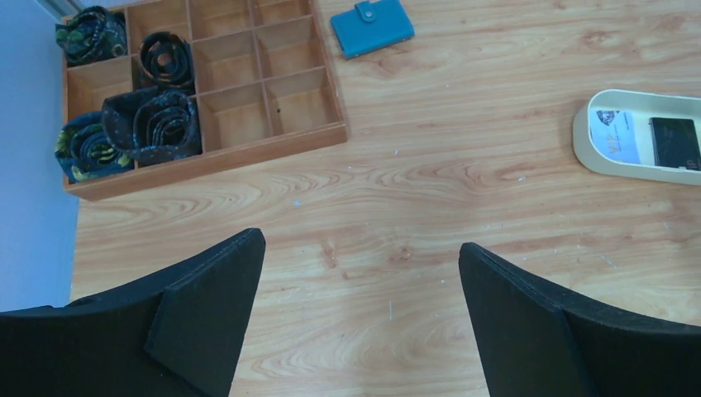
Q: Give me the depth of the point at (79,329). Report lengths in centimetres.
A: 6.0 cm
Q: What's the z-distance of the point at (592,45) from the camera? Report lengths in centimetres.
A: 51.3 cm
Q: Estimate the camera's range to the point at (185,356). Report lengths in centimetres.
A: 9.9 cm
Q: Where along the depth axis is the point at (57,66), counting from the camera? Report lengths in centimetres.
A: 47.1 cm
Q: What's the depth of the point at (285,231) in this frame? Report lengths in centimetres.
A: 44.9 cm
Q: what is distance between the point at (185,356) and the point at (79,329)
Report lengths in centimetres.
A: 4.4 cm
